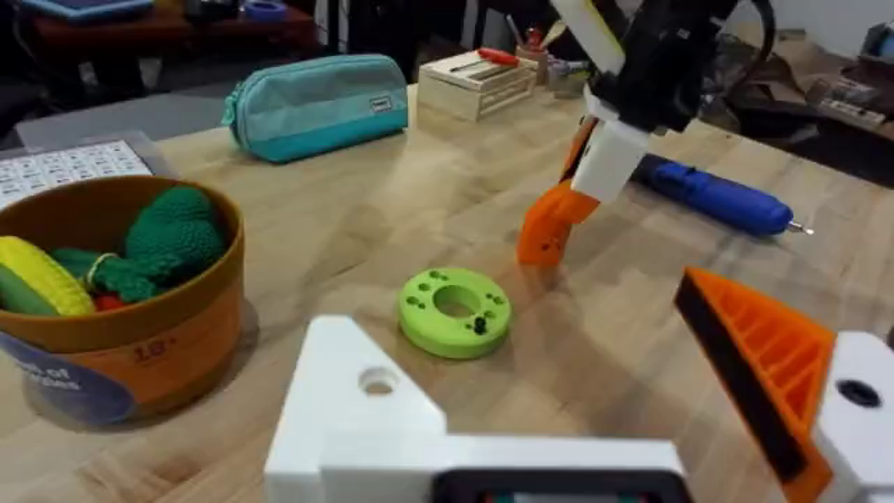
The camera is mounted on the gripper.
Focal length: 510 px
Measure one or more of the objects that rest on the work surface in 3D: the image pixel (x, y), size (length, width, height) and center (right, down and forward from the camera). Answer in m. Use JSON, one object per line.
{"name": "green round disc", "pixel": [451, 313], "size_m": [0.084, 0.079, 0.026], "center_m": [0.005, 0.050, 0.398]}

